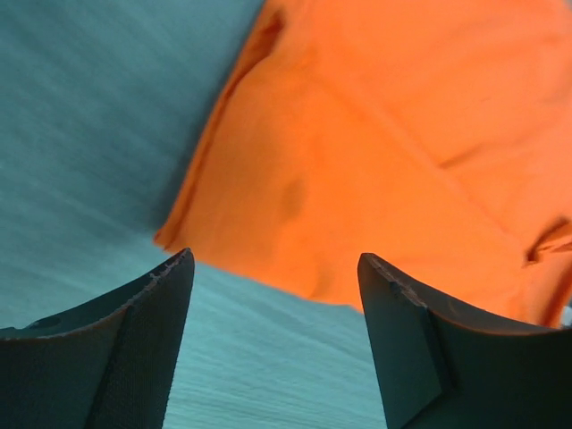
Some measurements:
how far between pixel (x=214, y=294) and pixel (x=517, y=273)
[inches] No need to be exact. My estimate is 14 inches.
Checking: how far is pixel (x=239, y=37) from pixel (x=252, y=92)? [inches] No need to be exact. About 1 inch apart.
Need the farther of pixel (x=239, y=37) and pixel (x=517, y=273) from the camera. Pixel (x=517, y=273).
